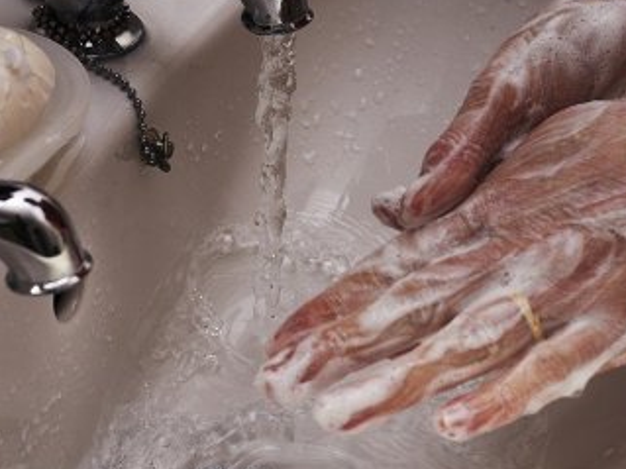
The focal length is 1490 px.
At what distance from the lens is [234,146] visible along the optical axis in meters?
0.84

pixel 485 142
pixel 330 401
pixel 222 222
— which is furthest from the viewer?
pixel 222 222

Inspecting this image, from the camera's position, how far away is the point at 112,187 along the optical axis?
0.73 m

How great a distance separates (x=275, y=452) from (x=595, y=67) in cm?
25

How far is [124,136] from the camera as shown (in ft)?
2.38

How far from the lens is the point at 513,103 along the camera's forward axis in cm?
70

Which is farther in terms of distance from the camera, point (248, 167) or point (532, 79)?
point (248, 167)

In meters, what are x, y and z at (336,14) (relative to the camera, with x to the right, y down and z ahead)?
(0.01, -0.13, 0.89)

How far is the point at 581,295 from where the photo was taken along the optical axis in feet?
1.97

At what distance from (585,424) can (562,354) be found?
0.16m

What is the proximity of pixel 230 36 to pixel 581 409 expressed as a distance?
11.0 inches

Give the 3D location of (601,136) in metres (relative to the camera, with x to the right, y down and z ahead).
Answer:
(0.13, -0.04, 0.65)

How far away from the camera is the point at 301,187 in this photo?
34.3 inches

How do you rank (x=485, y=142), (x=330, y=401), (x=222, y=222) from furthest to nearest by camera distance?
(x=222, y=222) > (x=485, y=142) > (x=330, y=401)

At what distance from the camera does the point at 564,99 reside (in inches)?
28.5

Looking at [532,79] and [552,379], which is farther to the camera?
[532,79]

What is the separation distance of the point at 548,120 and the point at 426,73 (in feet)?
0.72

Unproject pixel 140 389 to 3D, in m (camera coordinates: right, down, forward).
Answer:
(-0.09, 0.08, 0.76)

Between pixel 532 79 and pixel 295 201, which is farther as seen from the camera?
pixel 295 201

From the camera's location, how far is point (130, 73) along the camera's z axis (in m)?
0.76

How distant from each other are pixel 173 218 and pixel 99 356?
10 cm

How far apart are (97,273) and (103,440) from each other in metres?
0.08

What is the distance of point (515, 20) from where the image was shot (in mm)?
884
